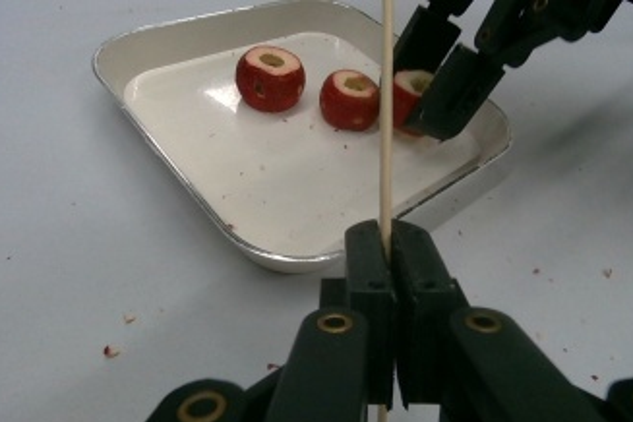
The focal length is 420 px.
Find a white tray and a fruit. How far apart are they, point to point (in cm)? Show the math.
White tray: pixel (277, 173), depth ≈ 17.5 cm
Fruit: pixel (268, 66), depth ≈ 18.4 cm
Gap in the image plane ≈ 4.8 cm
Depth gap = 18.4 - 17.5 = 0.9 cm
Total distance = sqrt(gap in the image plane^2 + depth gap^2) = sqrt(4.8^2 + 0.9^2) = 4.9 cm
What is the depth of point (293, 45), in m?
0.240
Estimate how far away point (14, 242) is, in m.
0.137
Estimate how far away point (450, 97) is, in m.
0.170
